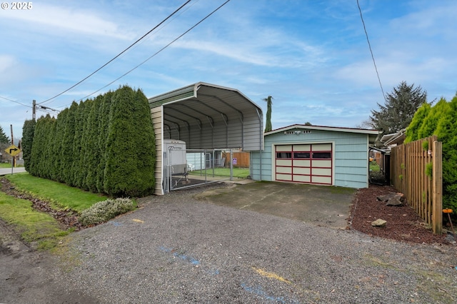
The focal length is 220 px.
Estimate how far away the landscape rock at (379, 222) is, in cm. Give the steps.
Opposite edges: (371, 222), (386, 223)
True span ≈ 31.5 cm
Apparent span = √((386 − 371)² + (223 − 222)²) = 15 px
Distance from the camera = focal length × true span ÷ apparent span = 220 × 31.5 ÷ 15 = 462.0 cm
